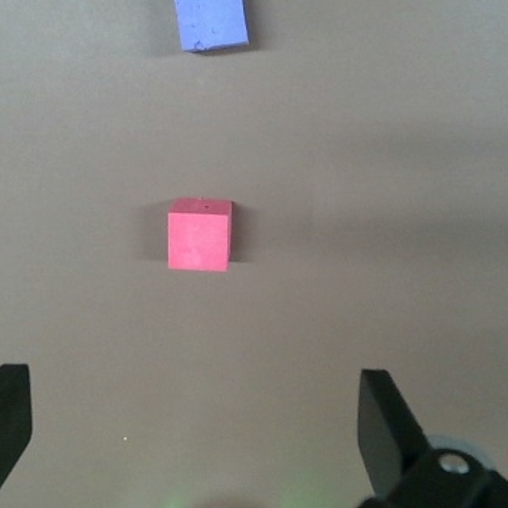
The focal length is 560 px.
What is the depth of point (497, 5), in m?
0.550
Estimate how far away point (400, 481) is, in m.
0.107
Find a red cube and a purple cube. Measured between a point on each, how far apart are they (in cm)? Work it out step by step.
Red cube: at (197, 235), depth ≈ 55.6 cm
Purple cube: at (209, 15), depth ≈ 51.1 cm
Offset across the image ≈ 20.6 cm
Depth offset = 55.6 - 51.1 = 4.5 cm
Distance = √(offset across the image² + depth offset²) = √(20.6² + 4.5²) = 21.1 cm
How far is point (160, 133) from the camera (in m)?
0.596
